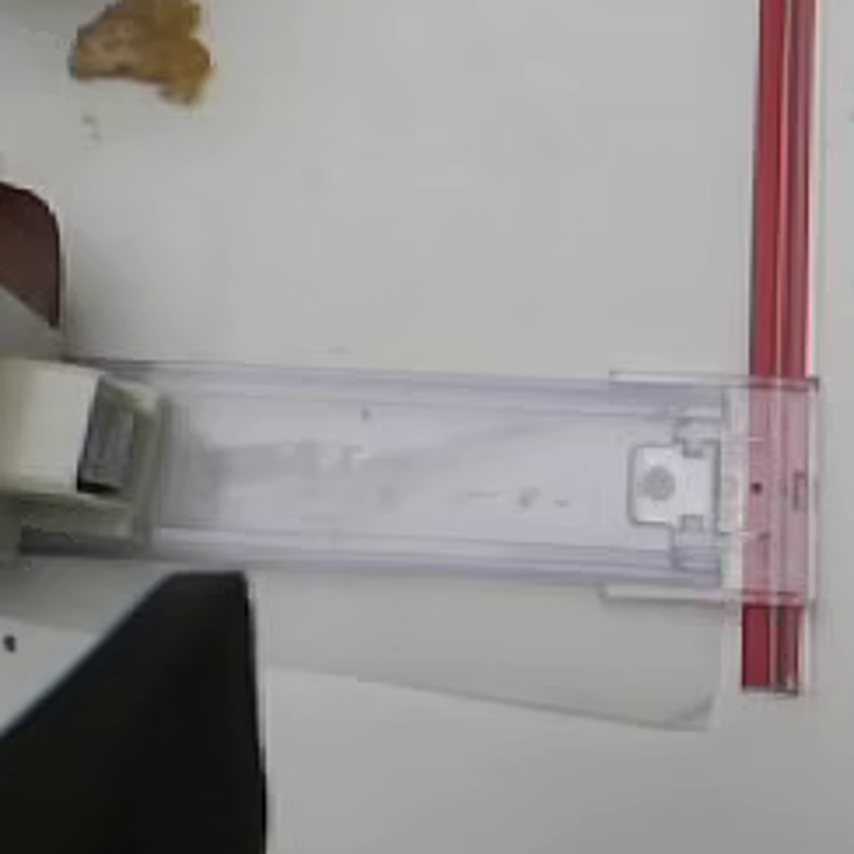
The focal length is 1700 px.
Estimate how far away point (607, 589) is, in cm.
28.9
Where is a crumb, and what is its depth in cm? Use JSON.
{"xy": [141, 36], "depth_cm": 31.7}
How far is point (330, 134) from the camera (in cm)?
31.1
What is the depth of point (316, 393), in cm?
29.9
